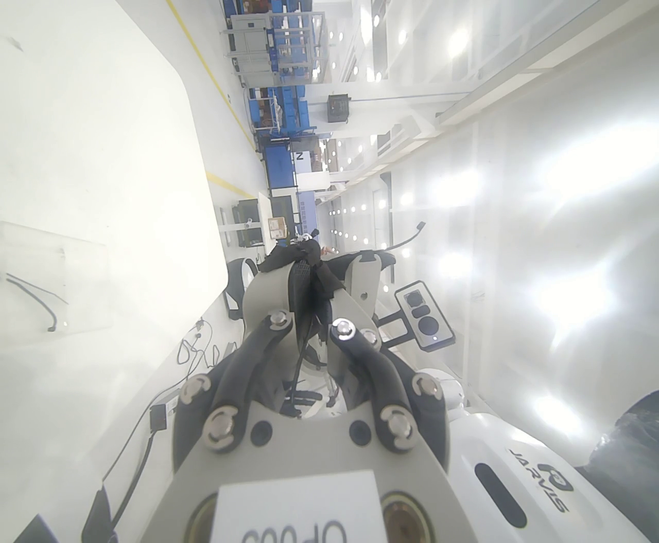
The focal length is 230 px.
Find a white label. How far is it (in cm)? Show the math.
Location: (337, 508)
Edge pixels: (217, 506), (380, 506)
Size in pixels = 380 − 217 = 163 px
Physical size ≈ 3.5 cm
Distance = focal length × physical size ÷ size in pixels = 230 × 3.5 ÷ 163 = 4.9 cm
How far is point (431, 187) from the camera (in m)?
5.357
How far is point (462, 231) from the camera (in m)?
4.691
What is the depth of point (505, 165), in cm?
389.4
